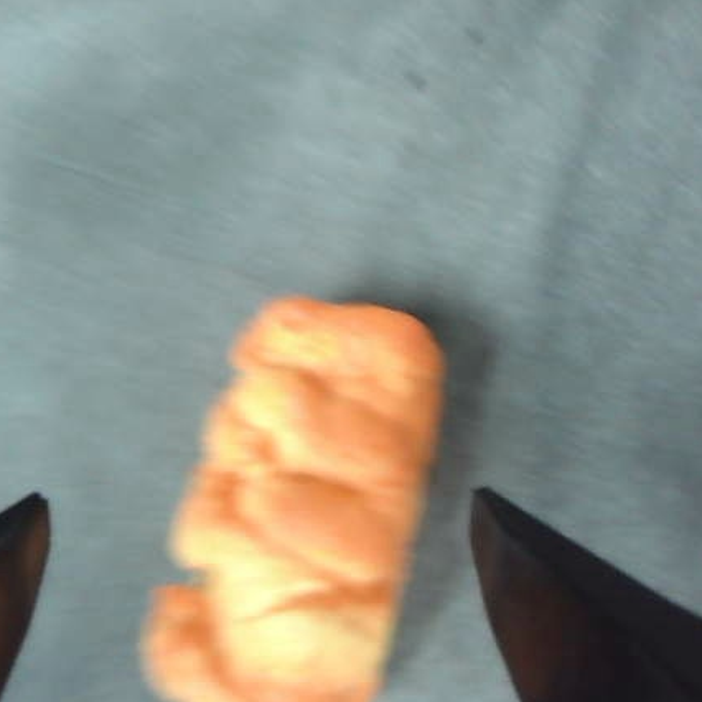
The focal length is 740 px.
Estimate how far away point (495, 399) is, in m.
0.205
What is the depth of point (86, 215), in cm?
26.5
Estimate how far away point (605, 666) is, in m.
0.083
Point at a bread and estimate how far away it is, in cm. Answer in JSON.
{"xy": [304, 511], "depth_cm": 17.0}
